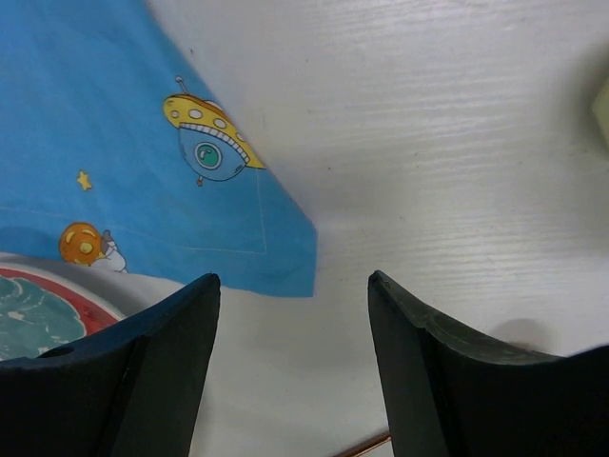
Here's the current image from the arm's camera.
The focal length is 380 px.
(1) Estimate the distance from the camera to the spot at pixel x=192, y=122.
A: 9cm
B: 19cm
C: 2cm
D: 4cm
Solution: B
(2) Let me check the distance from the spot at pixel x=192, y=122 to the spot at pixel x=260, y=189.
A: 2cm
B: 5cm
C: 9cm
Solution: B
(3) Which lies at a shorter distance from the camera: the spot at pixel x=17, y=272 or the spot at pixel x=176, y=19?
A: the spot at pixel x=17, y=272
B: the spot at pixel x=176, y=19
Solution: B
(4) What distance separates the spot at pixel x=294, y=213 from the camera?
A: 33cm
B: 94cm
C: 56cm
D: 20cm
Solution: D
